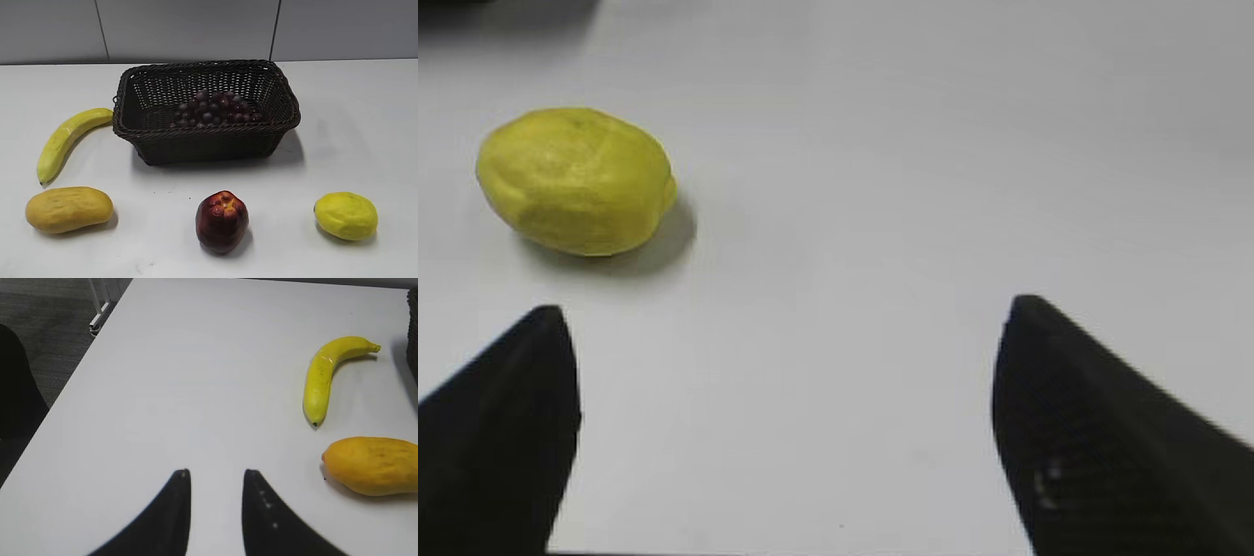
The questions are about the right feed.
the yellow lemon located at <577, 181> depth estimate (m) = 0.346
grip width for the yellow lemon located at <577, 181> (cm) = 8.6
